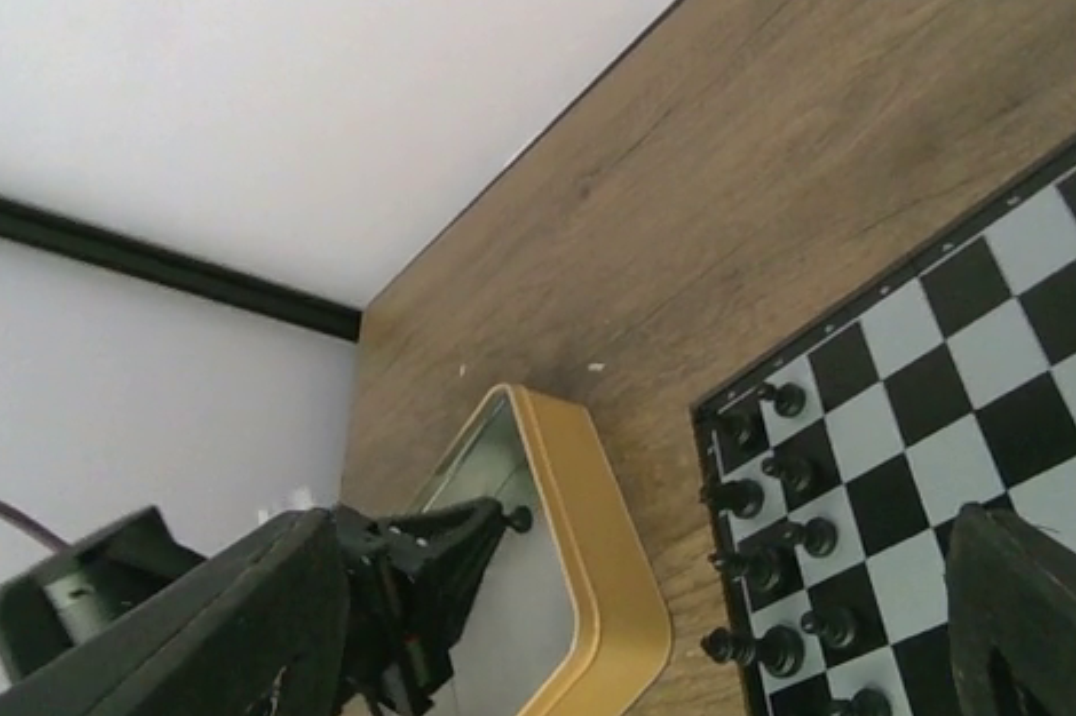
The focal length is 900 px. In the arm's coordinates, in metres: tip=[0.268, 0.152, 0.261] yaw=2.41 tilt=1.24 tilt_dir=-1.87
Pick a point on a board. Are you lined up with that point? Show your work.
Board: at (997, 371)
Where the gripper would land if lowered straight down: right of the image
Error right in the image ~ -0.073 m
Error up in the image ~ 0.120 m
Image right, in the arm's axes = (cos(yaw), sin(yaw)) = (cos(2.41), sin(2.41)) = (-0.744, 0.668)
Image up, in the arm's axes = (-sin(yaw), cos(yaw)) = (-0.668, -0.744)
Move = error right * image right + error up * image up = -0.073 * (-0.744, 0.668) + 0.120 * (-0.668, -0.744) = (-0.026, -0.138) m
New position = tip + move = (0.268, 0.152) + (-0.026, -0.138) = (0.242, 0.014) m
Length of the move = sqrt((-0.026)**2 + (-0.138)**2) = 0.140 m
Lined up (within 0.02 m)? 0.140 >= 0.02, so no
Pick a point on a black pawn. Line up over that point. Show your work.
Black pawn: at (866, 712)
Where the gripper would land if lowered straight down: right of the image
Error right in the image ~ -0.147 m
Error up in the image ~ 0.014 m
Image right, in the arm's axes = (cos(yaw), sin(yaw)) = (cos(2.41), sin(2.41)) = (-0.744, 0.668)
Image up, in the arm's axes = (-sin(yaw), cos(yaw)) = (-0.668, -0.744)
Move = error right * image right + error up * image up = -0.147 * (-0.744, 0.668) + 0.014 * (-0.668, -0.744) = (0.100, -0.109) m
New position = tip + move = (0.268, 0.152) + (0.100, -0.109) = (0.368, 0.043) m
Length of the move = sqrt(0.100**2 + (-0.109)**2) = 0.148 m
Lined up before moving (within 0.02 m)? 0.148 >= 0.02, so no
